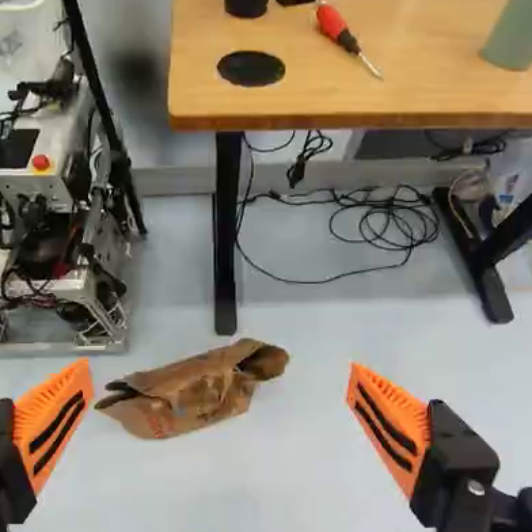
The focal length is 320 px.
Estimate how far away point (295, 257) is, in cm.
115.2
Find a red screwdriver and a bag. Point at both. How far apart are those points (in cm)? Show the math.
Red screwdriver: pixel (333, 25), depth ≈ 47.7 cm
Bag: pixel (197, 392), depth ≈ 67.9 cm
Offset across the image ≈ 64.0 cm
Depth offset = 67.9 - 47.7 = 20.2 cm
Total distance = √(offset across the image² + depth offset²) = √(64.0² + 20.2²) = 67.1 cm
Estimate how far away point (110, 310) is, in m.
0.884
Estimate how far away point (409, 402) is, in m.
0.142
